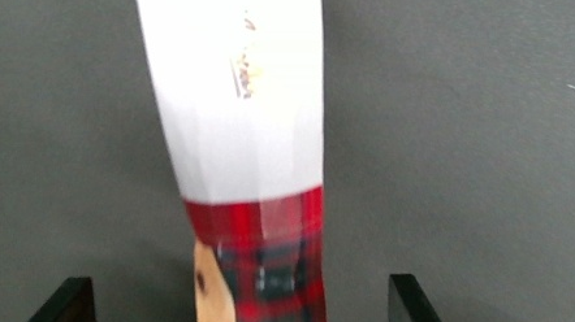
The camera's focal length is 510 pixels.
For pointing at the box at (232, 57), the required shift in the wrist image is up.
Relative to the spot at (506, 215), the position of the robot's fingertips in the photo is lower.
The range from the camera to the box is 99 mm.
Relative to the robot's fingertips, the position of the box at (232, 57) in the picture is higher.
